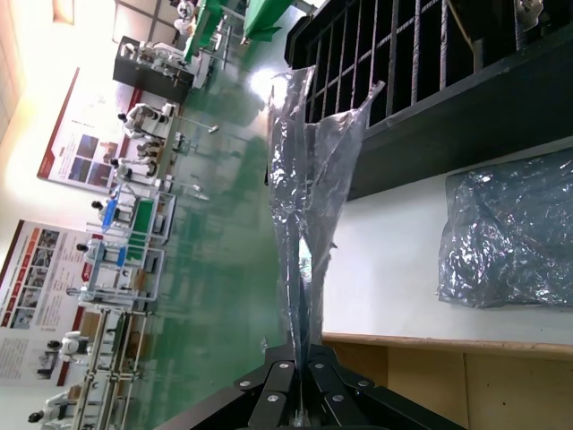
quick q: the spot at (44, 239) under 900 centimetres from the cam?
yep
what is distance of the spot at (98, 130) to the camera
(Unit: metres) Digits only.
6.68
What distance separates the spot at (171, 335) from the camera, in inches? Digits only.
187
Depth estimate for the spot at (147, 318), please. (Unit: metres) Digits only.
5.89
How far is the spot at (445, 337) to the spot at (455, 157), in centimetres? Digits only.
22
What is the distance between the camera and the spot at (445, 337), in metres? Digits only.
0.43
